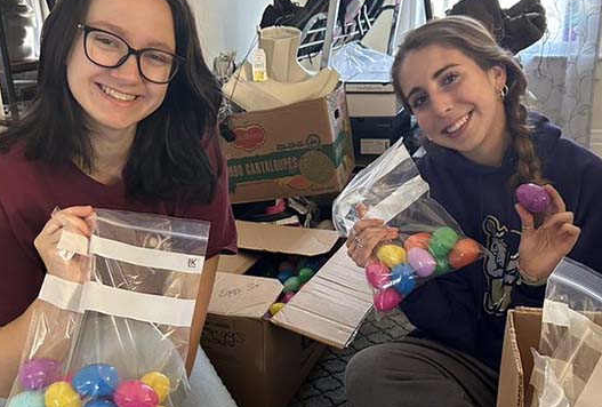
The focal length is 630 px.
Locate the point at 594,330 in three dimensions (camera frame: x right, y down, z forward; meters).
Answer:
(0.34, 0.15, 0.73)

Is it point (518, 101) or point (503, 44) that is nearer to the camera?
point (518, 101)

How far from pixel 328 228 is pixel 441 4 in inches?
65.5

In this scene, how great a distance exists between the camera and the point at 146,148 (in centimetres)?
107

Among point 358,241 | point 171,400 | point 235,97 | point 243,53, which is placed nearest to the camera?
point 171,400

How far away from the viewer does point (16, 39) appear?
2445 millimetres

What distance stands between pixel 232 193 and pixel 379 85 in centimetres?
70

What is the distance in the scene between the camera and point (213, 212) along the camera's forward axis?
3.77ft

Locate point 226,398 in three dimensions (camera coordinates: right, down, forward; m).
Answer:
(-0.14, 0.37, 1.20)

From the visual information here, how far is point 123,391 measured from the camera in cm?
85

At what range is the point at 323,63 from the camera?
2212 millimetres

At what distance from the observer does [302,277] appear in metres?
1.73

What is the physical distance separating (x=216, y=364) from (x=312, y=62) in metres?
1.52

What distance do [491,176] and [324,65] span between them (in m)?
1.15

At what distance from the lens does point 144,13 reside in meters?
0.93

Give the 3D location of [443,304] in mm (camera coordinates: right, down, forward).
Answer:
(274, 194, 1211)

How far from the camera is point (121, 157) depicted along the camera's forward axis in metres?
1.07

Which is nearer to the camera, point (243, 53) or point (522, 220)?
point (522, 220)

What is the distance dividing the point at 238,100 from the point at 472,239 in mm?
934

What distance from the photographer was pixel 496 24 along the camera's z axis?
193cm

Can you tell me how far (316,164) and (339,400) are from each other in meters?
0.69

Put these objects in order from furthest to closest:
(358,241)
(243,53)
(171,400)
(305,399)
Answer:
(243,53) → (305,399) → (358,241) → (171,400)

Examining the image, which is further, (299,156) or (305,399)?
(299,156)
